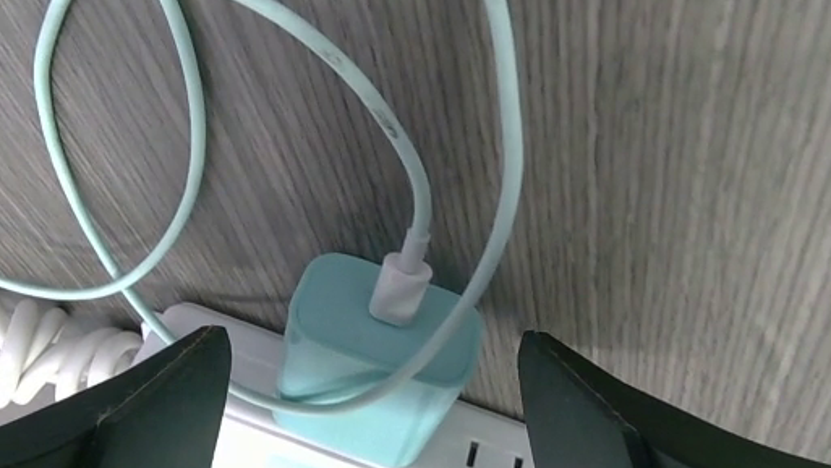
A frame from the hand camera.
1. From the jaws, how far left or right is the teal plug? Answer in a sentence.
The side-to-side move that centers the gripper on the teal plug is 0.7cm left.
